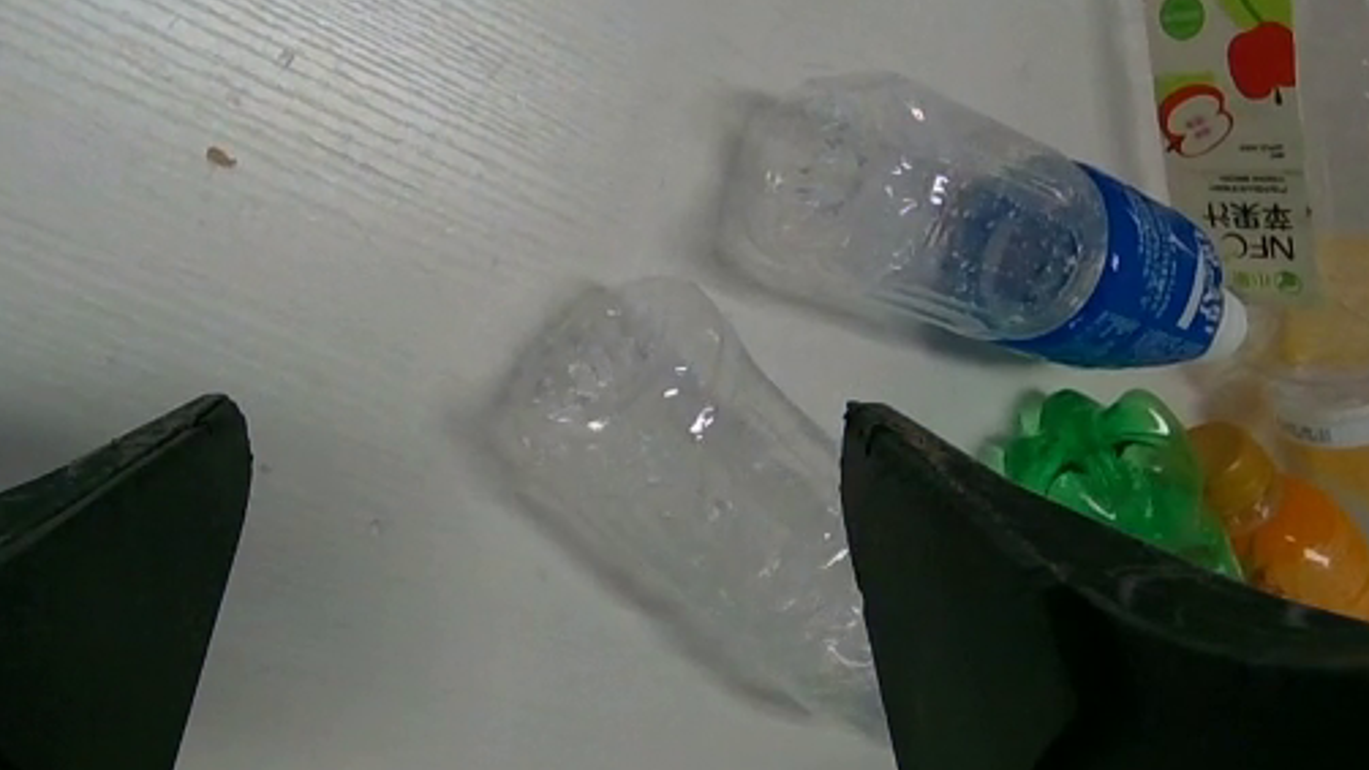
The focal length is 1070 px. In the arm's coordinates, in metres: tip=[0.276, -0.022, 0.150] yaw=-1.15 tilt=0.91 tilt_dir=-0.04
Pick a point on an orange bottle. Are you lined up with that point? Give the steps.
Orange bottle: pixel (1296, 540)
Going straight down, the gripper lands at: (292, 323)
Offset right in the picture ≈ 0.362 m
Offset up in the picture ≈ -0.099 m
Picture right, in the arm's axes = (cos(yaw), sin(yaw)) = (cos(-1.15), sin(-1.15)) = (0.408, -0.913)
Picture up, in the arm's axes = (-sin(yaw), cos(yaw)) = (0.913, 0.408)
Move = offset right * picture right + offset up * picture up = 0.362 * (0.408, -0.913) + (-0.099) * (0.913, 0.408) = (0.057, -0.371) m
Goal = tip + move = (0.276, -0.022) + (0.057, -0.371) = (0.333, -0.393) m
Length of the move = sqrt(0.057^2 + (-0.371)^2) = 0.375 m
Lined up (within 0.02 m)? 0.375 >= 0.02, so no
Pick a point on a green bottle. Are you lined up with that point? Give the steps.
Green bottle: pixel (1117, 463)
Going straight down, the gripper lands at: (292, 323)
Offset right in the picture ≈ 0.278 m
Offset up in the picture ≈ -0.062 m
Picture right, in the arm's axes = (cos(yaw), sin(yaw)) = (cos(-1.15), sin(-1.15)) = (0.408, -0.913)
Picture up, in the arm's axes = (-sin(yaw), cos(yaw)) = (0.913, 0.408)
Move = offset right * picture right + offset up * picture up = 0.278 * (0.408, -0.913) + (-0.062) * (0.913, 0.408) = (0.057, -0.279) m
Goal = tip + move = (0.276, -0.022) + (0.057, -0.279) = (0.333, -0.301) m
Length of the move = sqrt(0.057^2 + (-0.279)^2) = 0.285 m
Lined up (within 0.02 m)? 0.285 >= 0.02, so no
